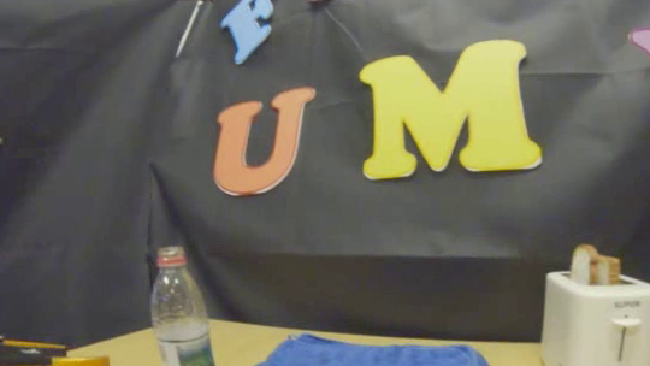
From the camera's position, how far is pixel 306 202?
2.842 feet

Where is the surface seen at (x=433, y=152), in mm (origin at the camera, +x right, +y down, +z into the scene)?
(208, -73, 729)

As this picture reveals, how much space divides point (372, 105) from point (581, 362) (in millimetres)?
696

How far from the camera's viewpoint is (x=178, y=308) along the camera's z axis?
35.3 cm

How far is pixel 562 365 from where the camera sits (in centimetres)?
36.0

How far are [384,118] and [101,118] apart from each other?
934 mm

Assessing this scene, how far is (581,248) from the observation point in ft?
1.519

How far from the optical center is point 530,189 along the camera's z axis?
59.9 cm

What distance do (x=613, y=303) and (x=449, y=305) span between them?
0.355m

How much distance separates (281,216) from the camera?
89.2cm

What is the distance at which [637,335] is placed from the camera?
295 millimetres

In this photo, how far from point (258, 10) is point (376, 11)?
1.617ft

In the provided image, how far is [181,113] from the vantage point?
120.6 centimetres

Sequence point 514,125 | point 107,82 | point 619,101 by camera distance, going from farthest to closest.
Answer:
point 107,82
point 514,125
point 619,101

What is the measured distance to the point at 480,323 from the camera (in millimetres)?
608

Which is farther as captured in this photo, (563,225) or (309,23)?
(309,23)

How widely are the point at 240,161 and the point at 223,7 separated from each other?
2.632ft

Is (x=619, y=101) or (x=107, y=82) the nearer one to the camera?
(x=619, y=101)

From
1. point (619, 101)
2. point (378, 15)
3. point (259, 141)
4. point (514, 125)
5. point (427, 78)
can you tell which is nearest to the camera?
point (619, 101)

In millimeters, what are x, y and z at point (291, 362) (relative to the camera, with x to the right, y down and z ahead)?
(-58, 300, 515)

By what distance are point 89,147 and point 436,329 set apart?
1169 mm

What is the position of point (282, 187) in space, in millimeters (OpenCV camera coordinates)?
(-102, 9, 917)

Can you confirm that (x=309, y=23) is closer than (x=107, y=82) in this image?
Yes
